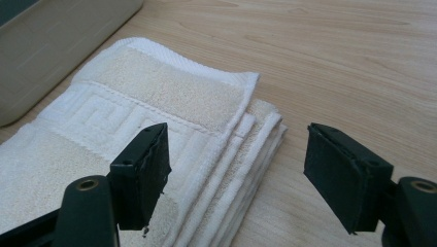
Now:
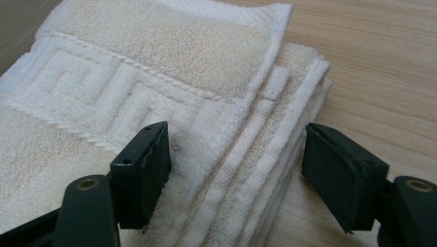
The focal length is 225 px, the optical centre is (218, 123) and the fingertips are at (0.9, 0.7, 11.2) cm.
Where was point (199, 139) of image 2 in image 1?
[190, 161]
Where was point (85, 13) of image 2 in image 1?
[115, 70]
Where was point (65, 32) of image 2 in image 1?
[100, 82]
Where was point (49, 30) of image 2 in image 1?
[88, 79]
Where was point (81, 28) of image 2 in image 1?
[111, 80]
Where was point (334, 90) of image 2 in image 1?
[292, 131]
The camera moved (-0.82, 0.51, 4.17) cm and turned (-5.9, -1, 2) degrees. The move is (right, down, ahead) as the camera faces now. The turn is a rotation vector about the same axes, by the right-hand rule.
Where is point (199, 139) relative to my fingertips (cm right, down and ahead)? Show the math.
Same point in image 1: (190, 161)
Lens distortion: small
With the camera's turn undone = (190, 161) rotated by (5.9, 1, -2) degrees = (195, 138)
Parallax in x = 195 - 199 = -4 px, too small to triangulate
Depth by eye: about 8.7 cm
Right of the camera = (x - centre x) * depth / focal length = (199 - 218) * 8.7 / 225 = -0.7 cm
Down from the camera = (y - centre y) * depth / focal length = (139 - 123) * 8.7 / 225 = 0.6 cm
Offset = (right, down, depth) - fingertips = (-0.7, 0.6, 8.7) - (0.9, 0.7, 11.2) = (-1.6, -0.1, -2.5) cm
Between the fingers? yes
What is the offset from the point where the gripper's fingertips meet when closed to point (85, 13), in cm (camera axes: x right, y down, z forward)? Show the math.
Same point in image 1: (115, 70)
Lens distortion: small
With the camera's turn undone = (115, 70) rotated by (5.9, 1, -2) degrees = (115, 49)
Parallax in y = 49 - 13 = 36 px
Pixels from centre = 49 - 123 = -74 px
Depth = (focal length * move down - pixels from centre * move ahead) / parallax = (225 * 0.51 - (-74) * 4.17) / 36 = (114.75 - (-308.58)) / 36 = 423.33 / 36 = 11.8 cm
Right of the camera = (x - centre x) * depth / focal length = (85 - 218) * 11.8 / 225 = -7.0 cm
Down from the camera = (y - centre y) * depth / focal length = (13 - 123) * 11.8 / 225 = -5.8 cm
Offset = (right, down, depth) - fingertips = (-7.0, -5.8, 11.8) - (0.9, 0.7, 11.2) = (-7.9, -6.5, 0.6) cm
Between the fingers? no
